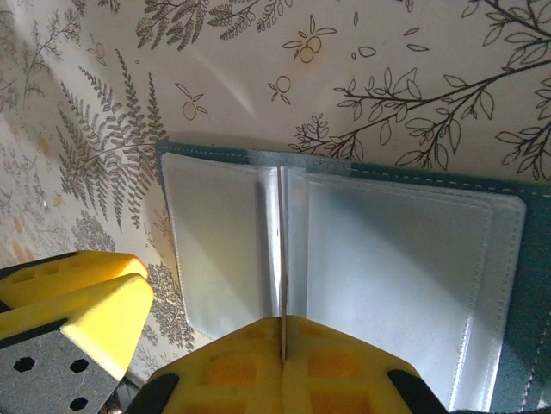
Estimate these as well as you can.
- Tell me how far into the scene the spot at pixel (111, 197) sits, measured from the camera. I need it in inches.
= 8.5
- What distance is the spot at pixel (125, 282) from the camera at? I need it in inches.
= 5.8
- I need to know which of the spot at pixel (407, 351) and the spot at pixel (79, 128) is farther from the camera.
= spot at pixel (79, 128)
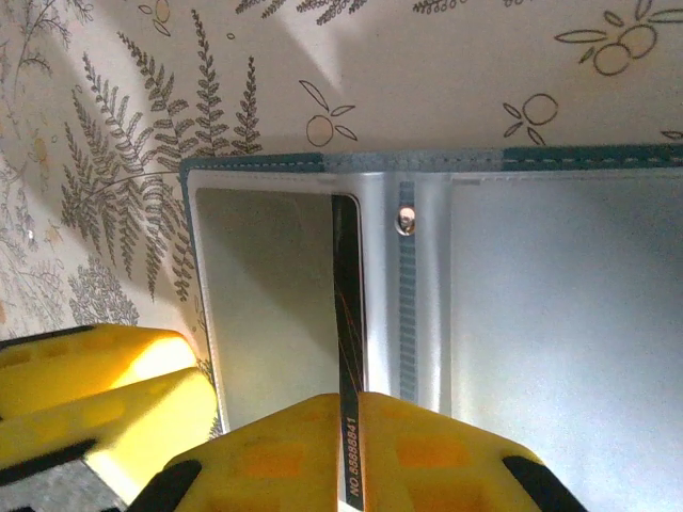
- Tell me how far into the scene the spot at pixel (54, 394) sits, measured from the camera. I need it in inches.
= 5.3
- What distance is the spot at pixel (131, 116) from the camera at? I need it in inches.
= 6.1
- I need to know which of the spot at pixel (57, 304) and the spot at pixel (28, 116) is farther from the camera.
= spot at pixel (57, 304)
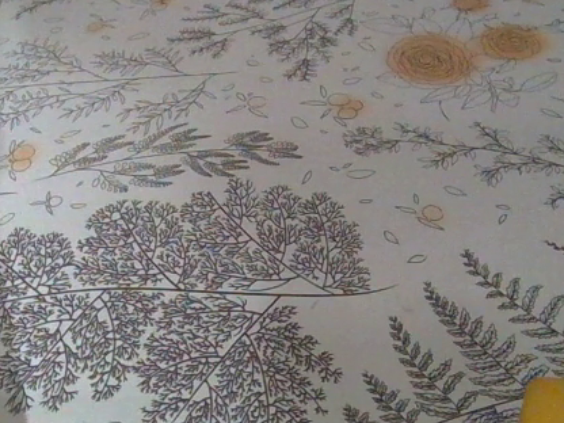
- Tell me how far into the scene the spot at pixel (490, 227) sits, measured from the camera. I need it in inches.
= 7.7
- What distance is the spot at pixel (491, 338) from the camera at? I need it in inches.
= 6.7
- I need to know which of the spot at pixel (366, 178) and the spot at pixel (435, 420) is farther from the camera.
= spot at pixel (366, 178)
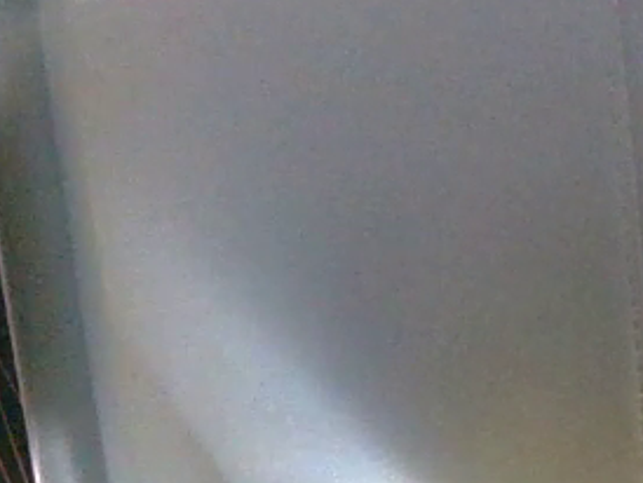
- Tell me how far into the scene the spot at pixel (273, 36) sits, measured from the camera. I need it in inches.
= 3.6
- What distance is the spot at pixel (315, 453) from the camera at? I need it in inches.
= 3.7
